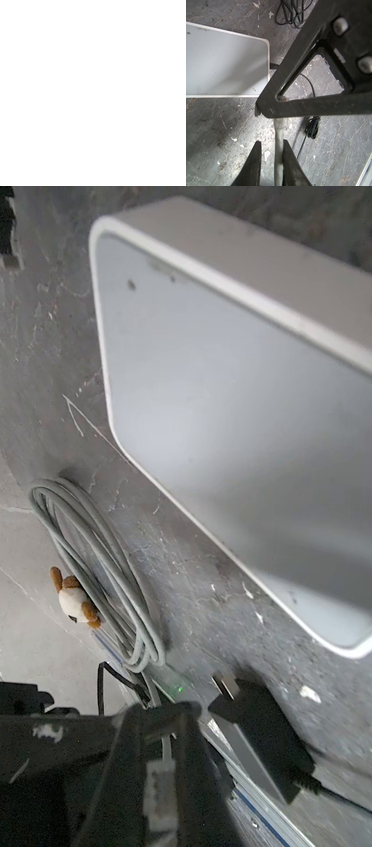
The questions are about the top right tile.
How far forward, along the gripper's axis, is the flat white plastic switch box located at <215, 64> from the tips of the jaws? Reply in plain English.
The forward offset of the flat white plastic switch box located at <215, 64> from the gripper's fingertips along the tool axis is 5 centimeters.
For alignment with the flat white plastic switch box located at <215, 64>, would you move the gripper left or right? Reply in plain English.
From the hand's current position, the flat white plastic switch box located at <215, 64> is to the left.
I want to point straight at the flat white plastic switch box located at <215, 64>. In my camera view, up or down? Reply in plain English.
In the wrist camera image, pointing straight at the flat white plastic switch box located at <215, 64> requires the gripper to move up.
